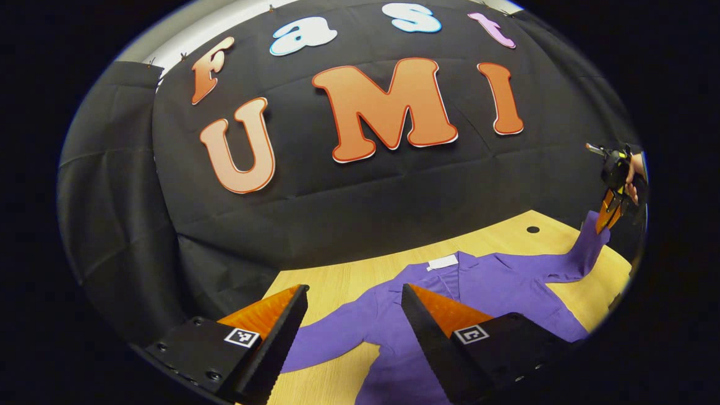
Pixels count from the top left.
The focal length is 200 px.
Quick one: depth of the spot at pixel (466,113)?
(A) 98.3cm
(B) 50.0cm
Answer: B
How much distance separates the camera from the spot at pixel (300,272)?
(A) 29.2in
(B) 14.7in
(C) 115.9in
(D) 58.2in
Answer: A
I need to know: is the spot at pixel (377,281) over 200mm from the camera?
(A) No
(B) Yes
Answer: B
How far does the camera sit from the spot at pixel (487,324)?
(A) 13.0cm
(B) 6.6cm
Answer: B
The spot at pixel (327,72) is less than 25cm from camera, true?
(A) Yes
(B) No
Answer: B
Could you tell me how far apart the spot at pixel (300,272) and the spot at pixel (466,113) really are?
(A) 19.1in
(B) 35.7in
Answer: B
